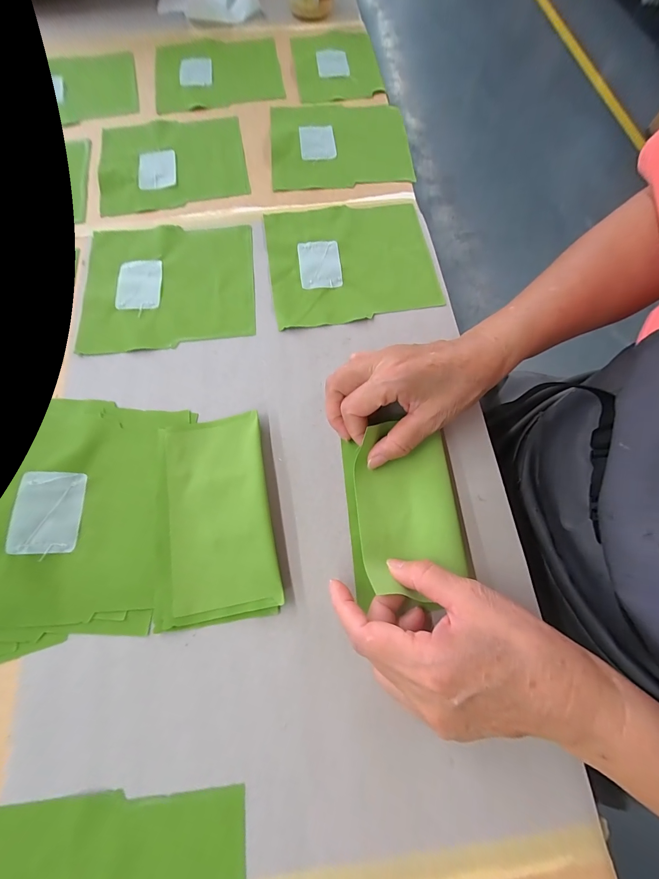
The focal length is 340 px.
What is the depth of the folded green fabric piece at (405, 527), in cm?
26.1
